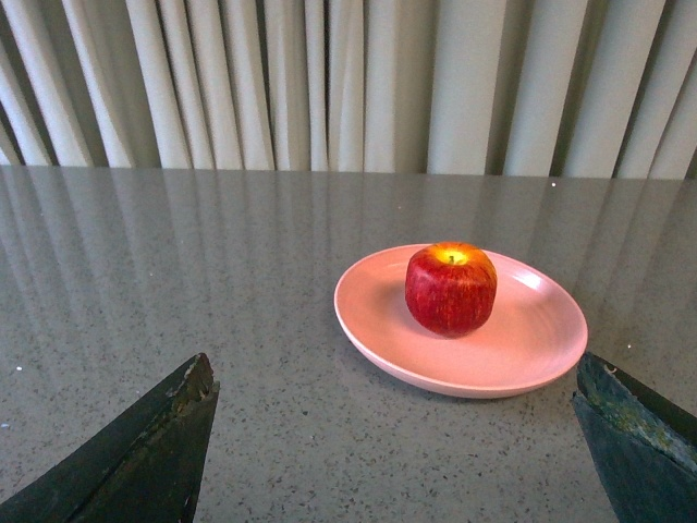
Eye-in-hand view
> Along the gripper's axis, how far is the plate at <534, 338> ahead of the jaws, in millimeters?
Roughly 185 millimeters.
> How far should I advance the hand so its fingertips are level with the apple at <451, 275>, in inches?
Approximately 7 inches.
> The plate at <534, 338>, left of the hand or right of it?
Right.
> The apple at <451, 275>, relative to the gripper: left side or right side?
Right, judging by the image.
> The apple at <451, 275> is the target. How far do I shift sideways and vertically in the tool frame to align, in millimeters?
It's 64 millimeters right and 88 millimeters down.
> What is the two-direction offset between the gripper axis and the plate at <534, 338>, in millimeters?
Move 135 millimeters right and 145 millimeters down.
